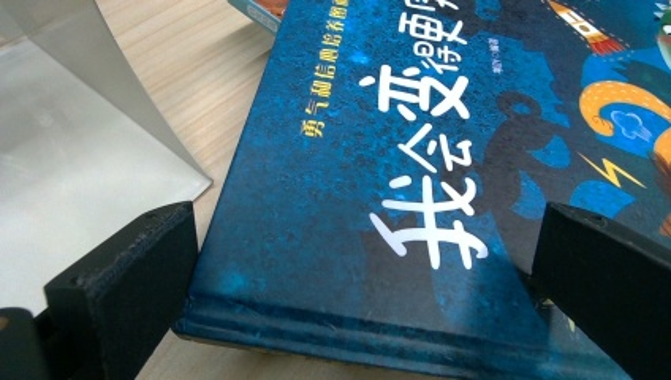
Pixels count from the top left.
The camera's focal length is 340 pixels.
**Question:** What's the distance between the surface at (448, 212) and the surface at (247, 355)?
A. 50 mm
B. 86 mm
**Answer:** B

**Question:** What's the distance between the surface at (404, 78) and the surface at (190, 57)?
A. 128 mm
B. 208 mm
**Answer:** A

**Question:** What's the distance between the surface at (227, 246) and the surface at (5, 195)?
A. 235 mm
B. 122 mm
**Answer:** B

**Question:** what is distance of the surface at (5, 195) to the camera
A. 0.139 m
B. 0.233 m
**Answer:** A

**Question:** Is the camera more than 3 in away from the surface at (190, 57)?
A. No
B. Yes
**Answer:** B

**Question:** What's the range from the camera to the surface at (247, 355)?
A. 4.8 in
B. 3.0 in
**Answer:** A

